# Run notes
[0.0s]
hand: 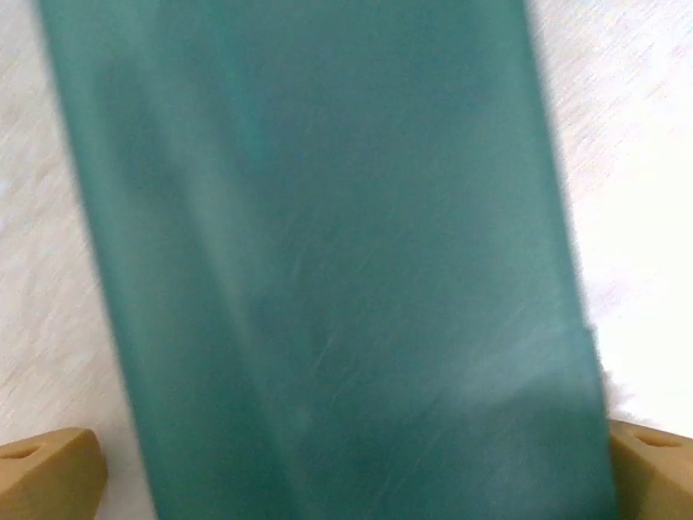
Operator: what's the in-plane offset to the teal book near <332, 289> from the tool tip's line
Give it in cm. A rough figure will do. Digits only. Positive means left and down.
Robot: (0, -3)
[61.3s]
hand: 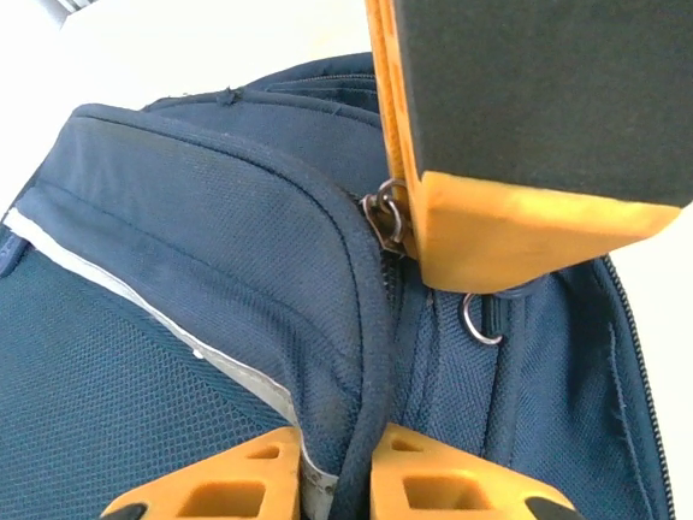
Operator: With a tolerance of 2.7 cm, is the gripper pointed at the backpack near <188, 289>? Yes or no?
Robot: no
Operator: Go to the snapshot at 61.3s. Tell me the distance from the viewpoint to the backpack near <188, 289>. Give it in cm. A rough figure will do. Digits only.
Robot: 12
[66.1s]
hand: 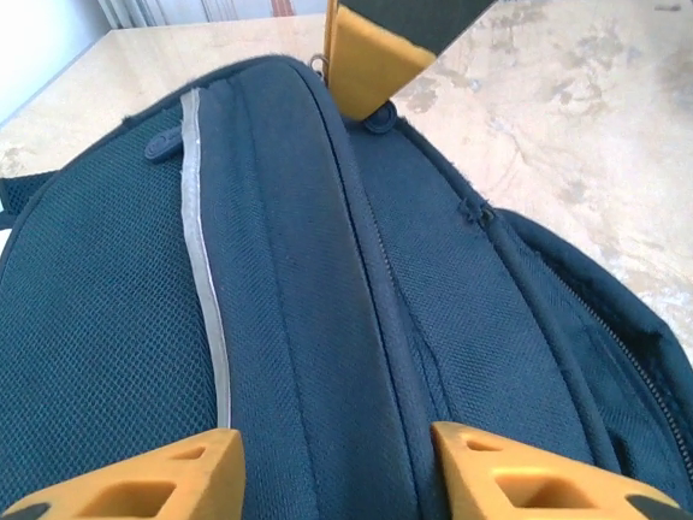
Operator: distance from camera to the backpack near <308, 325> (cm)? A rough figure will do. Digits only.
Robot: 11
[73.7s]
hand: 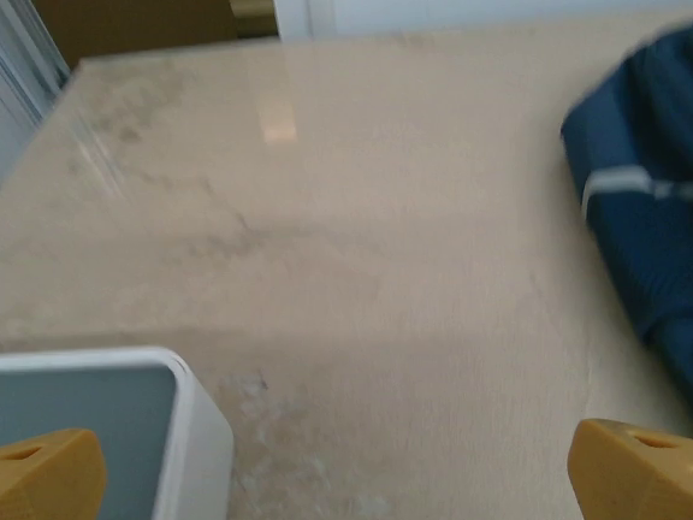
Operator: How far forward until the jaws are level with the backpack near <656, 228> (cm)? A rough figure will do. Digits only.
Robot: 13
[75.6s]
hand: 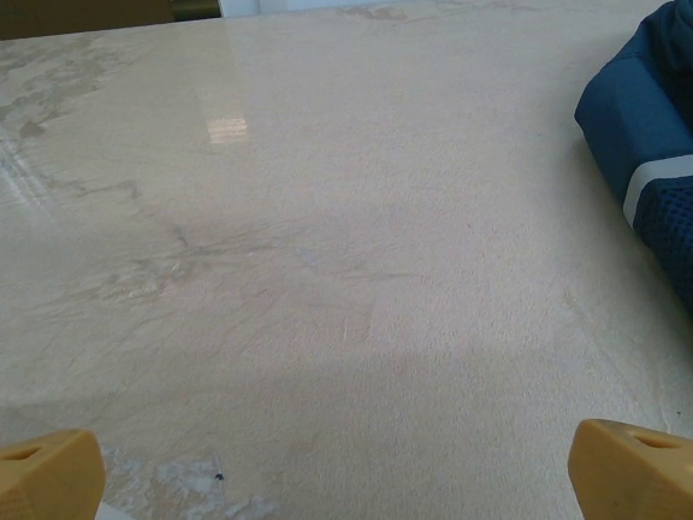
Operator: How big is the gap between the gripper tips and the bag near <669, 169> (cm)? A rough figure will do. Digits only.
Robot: 17
